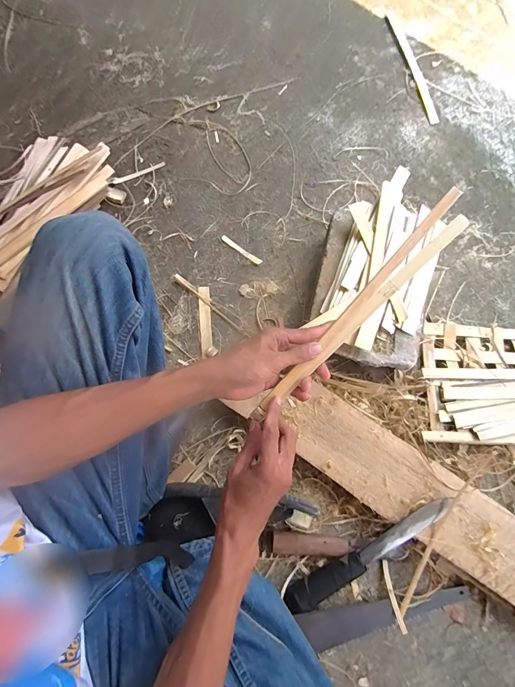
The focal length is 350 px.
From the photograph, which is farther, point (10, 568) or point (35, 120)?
point (35, 120)

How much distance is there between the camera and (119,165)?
2.614 feet

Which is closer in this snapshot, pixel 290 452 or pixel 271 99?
pixel 290 452

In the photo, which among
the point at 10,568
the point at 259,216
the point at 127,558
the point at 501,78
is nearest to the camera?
the point at 10,568

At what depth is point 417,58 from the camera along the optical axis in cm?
86.2

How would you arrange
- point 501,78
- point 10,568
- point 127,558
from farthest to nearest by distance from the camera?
point 501,78, point 127,558, point 10,568

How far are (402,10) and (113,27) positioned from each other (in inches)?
28.90

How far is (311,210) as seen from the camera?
77.4 centimetres

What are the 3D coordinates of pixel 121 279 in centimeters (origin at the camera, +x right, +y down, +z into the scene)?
(-13.9, -6.6, 35.8)

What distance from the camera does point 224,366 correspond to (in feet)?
1.274

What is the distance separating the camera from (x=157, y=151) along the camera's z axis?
0.803 m

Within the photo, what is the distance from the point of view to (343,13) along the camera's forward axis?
888mm

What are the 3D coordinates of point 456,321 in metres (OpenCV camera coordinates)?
(0.409, -0.045, 0.716)

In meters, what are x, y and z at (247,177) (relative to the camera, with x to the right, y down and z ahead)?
(-0.024, -0.378, 0.793)

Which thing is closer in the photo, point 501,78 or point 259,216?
point 259,216

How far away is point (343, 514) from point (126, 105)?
1.014 m

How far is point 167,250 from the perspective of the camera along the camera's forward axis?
75.3 centimetres

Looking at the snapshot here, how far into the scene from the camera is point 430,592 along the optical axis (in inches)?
23.18

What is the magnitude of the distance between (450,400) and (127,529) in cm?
56.8

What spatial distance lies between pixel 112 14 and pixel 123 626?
1258 mm

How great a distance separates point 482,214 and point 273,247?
47.0 cm

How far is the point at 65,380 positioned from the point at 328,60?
3.135 feet

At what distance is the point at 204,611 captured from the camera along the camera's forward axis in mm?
342
